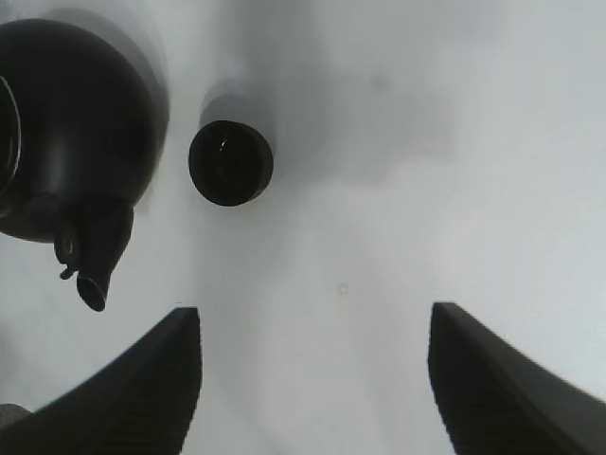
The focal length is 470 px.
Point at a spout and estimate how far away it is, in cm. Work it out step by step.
Pixel: (96, 270)
Opposite edges: (57, 236), (119, 258)
Span in the image = √((119 − 57)² + (258 − 236)²) = 66 px
Physical span ≈ 3.2 cm
Depth = focal length × physical span / span in the image = 470 × 3.2 / 66 = 22.8 cm
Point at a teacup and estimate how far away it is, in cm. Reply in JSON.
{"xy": [229, 164], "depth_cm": 29.6}
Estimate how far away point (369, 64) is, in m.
0.268
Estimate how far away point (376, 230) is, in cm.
28.0
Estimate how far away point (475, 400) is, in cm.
9.2
